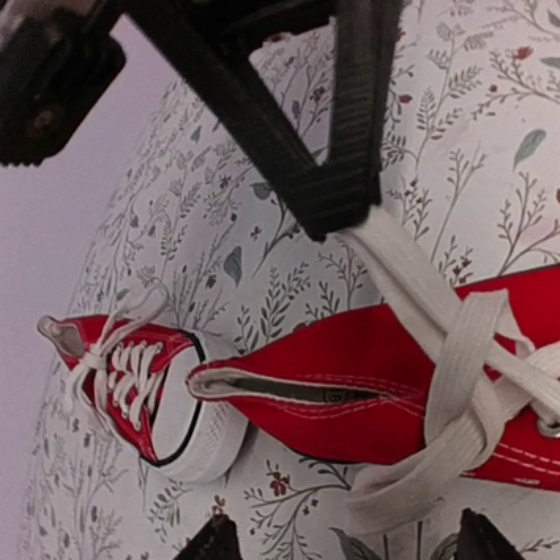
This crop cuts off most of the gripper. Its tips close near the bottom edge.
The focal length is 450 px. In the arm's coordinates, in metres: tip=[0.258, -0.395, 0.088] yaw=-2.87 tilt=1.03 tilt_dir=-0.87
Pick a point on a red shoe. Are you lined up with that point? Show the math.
Red shoe: at (131, 365)
Spot straight below the gripper: (366, 536)
Offset right in the picture ≈ -0.186 m
Offset up in the picture ≈ 0.084 m
Picture right, in the arm's axes = (cos(yaw), sin(yaw)) = (cos(-2.87), sin(-2.87)) = (-0.963, -0.268)
Picture up, in the arm's axes = (-sin(yaw), cos(yaw)) = (0.268, -0.963)
Move = offset right · picture right + offset up · picture up = -0.186 · (-0.963, -0.268) + 0.084 · (0.268, -0.963) = (0.202, -0.031) m
Target = tip + move = (0.258, -0.395) + (0.202, -0.031) = (0.460, -0.426) m
Distance to move = √(0.202² + (-0.031)²) = 0.204 m
Lined up (within 0.02 m)? 0.204 ≥ 0.02, so no
